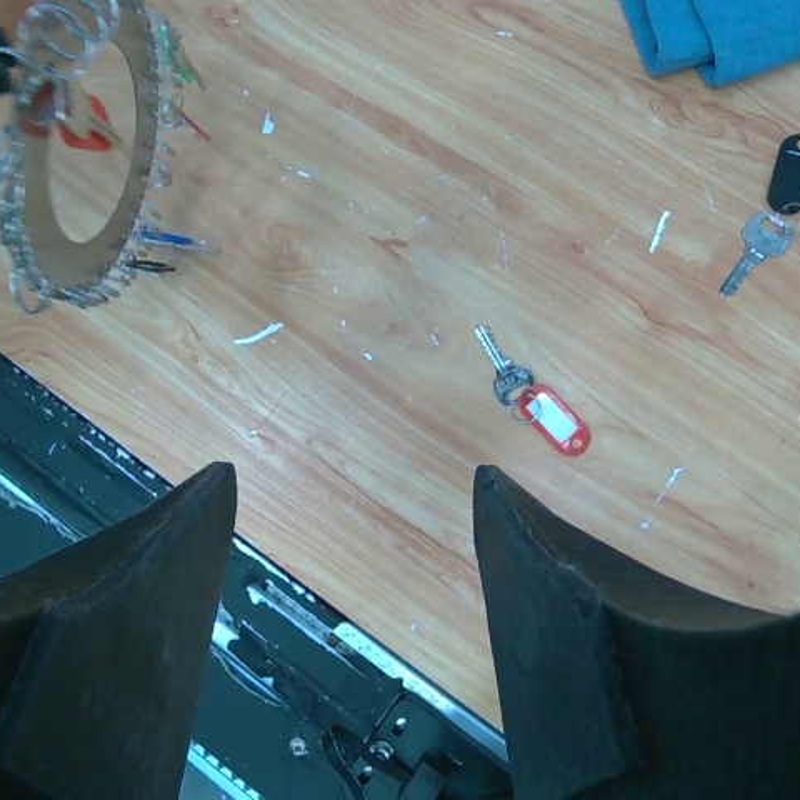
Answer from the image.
What forward distance along the gripper's axis separates the fingertips from the red-tagged key at column 549, row 417 (inches)? Return JSON.
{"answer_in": 6.0}
What distance lies between the black-headed key at column 785, row 184 and the tips of the gripper (inches)? Return JSON.
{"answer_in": 13.8}
L/R offset to the red-tagged key at column 549, row 417 from the tips (inches)? Return JSON. Use signs: + is left.
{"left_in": -4.1}
